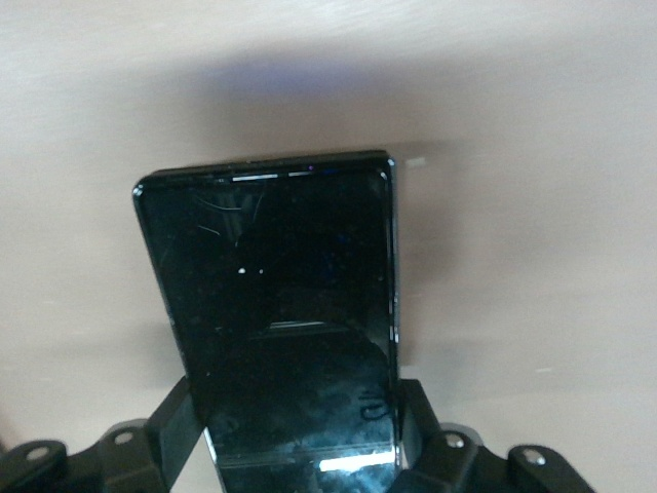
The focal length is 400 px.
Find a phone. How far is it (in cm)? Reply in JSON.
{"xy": [272, 252], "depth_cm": 11.3}
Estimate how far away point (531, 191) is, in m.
0.12
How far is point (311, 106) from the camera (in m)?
0.12
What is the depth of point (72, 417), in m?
0.18
